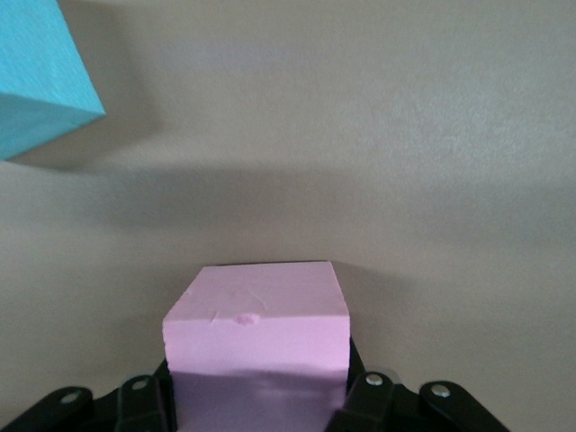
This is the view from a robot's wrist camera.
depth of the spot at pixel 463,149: 15.7 cm
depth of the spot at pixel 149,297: 17.8 cm
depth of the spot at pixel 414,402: 10.8 cm
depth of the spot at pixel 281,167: 16.4 cm
